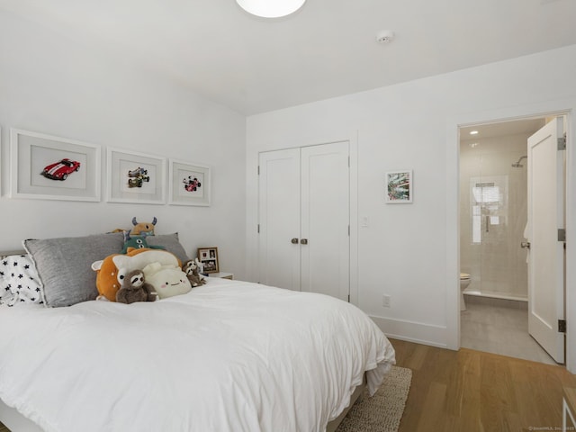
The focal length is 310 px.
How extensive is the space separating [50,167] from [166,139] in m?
1.07

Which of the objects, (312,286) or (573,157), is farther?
(312,286)

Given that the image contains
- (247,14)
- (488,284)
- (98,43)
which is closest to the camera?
(247,14)

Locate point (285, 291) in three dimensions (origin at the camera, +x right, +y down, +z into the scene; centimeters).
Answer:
(-2, 52, 216)

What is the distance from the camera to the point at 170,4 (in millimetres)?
2012

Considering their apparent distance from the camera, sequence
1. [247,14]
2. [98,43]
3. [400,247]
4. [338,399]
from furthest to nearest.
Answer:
[400,247], [98,43], [247,14], [338,399]

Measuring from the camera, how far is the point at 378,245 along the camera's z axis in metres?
3.29

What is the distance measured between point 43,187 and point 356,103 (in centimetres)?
294

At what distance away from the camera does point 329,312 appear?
67.9 inches

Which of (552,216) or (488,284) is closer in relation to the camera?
(552,216)

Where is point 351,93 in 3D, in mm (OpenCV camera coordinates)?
(691, -1339, 3418)

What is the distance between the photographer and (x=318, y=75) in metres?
2.99

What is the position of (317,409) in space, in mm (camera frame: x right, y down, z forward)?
(119, 792, 1280)

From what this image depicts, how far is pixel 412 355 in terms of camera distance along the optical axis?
2791 millimetres

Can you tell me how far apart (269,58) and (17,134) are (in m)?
1.93

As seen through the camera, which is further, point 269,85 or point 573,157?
point 269,85

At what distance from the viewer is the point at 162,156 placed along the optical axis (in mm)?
3092

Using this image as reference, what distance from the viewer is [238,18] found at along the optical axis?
2143 mm

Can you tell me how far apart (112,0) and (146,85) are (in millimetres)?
988

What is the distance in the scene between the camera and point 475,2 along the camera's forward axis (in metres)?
1.96

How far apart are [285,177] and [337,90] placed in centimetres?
117

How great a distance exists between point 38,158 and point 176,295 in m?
1.40

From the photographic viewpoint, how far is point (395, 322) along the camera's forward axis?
10.5ft
